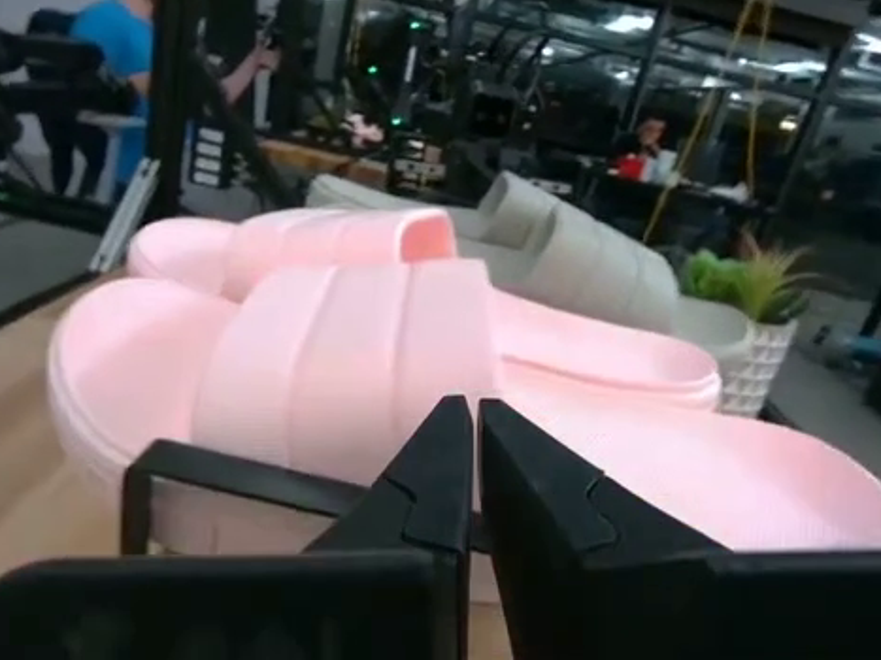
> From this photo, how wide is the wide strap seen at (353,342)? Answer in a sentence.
The span of the wide strap seen at (353,342) from edge to edge is 6.6 cm.
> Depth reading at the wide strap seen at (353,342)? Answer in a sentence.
Relative to the camera, the wide strap seen at (353,342) sits at a depth of 14.8 cm.
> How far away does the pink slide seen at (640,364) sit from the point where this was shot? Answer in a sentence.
The distance between the camera and the pink slide seen at (640,364) comes out to 24.7 cm.
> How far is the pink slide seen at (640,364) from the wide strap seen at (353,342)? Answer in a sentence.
The Euclidean distance from the pink slide seen at (640,364) to the wide strap seen at (353,342) measures 14.3 cm.
